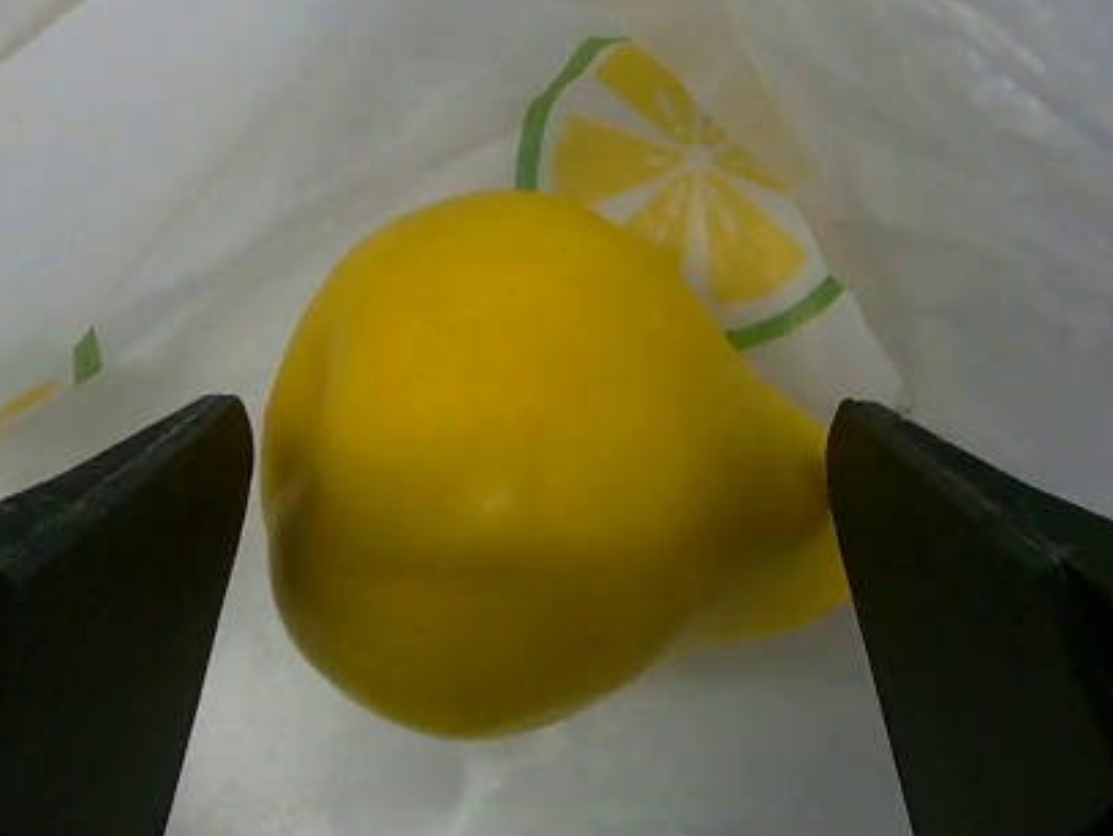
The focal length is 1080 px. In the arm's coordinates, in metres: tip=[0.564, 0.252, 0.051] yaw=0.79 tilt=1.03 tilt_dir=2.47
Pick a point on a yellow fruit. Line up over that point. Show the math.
Yellow fruit: pixel (491, 467)
Where the gripper would land: (534, 420)
Offset right in the picture ≈ 0.000 m
Offset up in the picture ≈ -0.006 m
Picture right, in the arm's axes = (cos(yaw), sin(yaw)) = (cos(0.79), sin(0.79)) = (0.704, 0.710)
Picture up, in the arm's axes = (-sin(yaw), cos(yaw)) = (-0.710, 0.704)
Move = offset right * picture right + offset up * picture up = 0.000 * (0.704, 0.710) + (-0.006) * (-0.710, 0.704) = (0.004, -0.004) m
Target = tip + move = (0.564, 0.252) + (0.004, -0.004) = (0.568, 0.248) m
Distance to move = sqrt(0.004^2 + (-0.004)^2) = 0.006 m
Lined up to begin with (within 0.02 m)? 0.006 < 0.02, so yes
